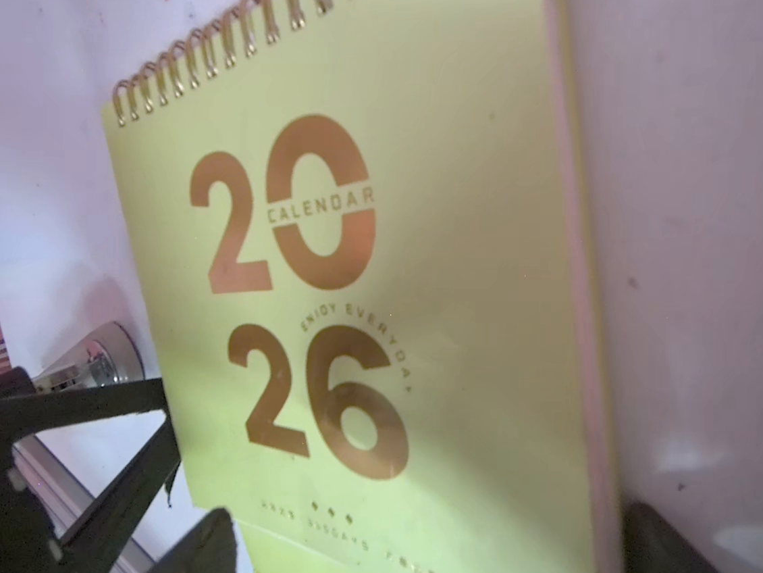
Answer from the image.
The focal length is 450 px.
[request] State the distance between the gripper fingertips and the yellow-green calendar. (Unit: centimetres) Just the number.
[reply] 8
